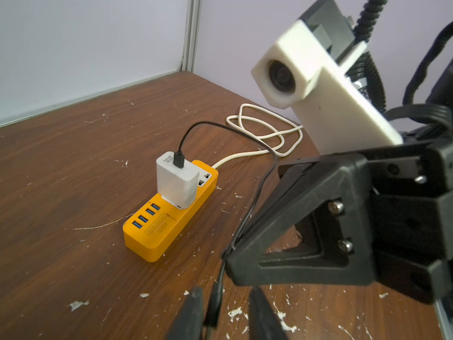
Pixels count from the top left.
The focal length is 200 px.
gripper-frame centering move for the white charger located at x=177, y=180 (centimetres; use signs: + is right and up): -5.6, -2.4
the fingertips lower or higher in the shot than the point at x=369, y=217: lower
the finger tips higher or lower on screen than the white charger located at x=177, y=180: lower
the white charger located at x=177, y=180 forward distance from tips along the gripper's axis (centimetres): 15.0
